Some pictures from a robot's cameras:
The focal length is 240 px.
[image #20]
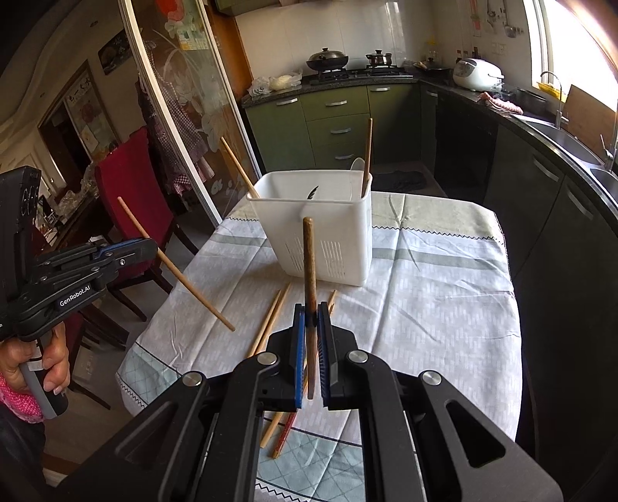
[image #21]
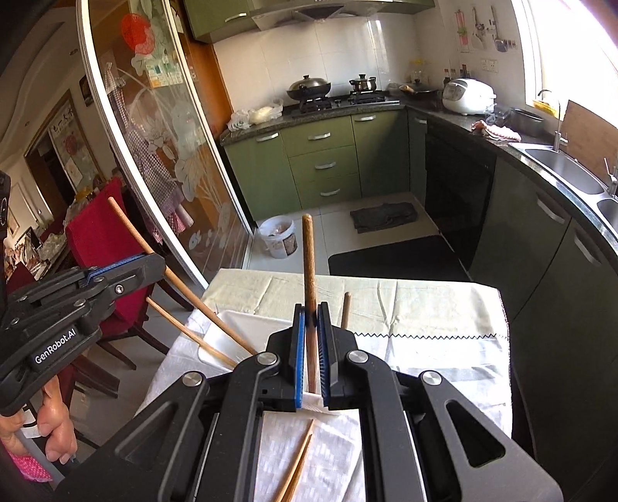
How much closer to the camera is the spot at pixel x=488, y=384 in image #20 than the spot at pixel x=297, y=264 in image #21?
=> 135.0 centimetres
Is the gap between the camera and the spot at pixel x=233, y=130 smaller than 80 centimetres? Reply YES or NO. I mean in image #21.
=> NO
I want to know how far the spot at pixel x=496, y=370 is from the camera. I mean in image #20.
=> 20.4 centimetres
